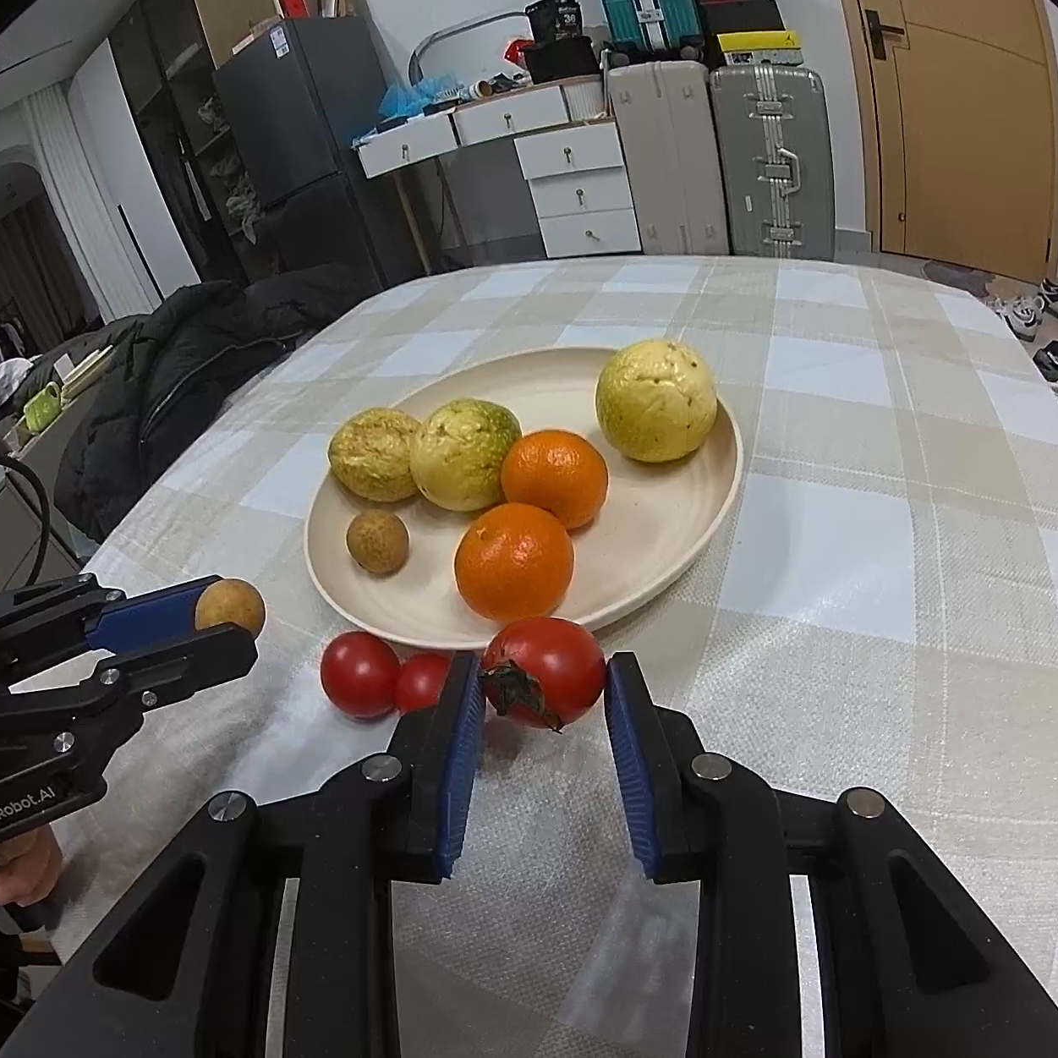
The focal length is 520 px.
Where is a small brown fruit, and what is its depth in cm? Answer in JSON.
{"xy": [380, 540], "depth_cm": 20.6}
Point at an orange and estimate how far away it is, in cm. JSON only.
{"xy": [516, 556], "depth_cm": 16.6}
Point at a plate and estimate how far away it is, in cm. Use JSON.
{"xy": [661, 513], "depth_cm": 20.8}
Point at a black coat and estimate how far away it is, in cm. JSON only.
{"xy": [178, 364], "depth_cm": 61.9}
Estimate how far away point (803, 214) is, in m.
1.235
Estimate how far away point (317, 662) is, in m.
0.199
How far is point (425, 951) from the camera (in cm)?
11.4
